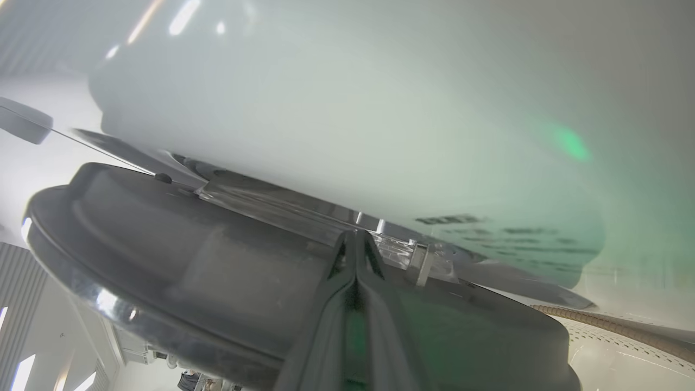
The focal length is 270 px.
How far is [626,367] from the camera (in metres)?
0.330
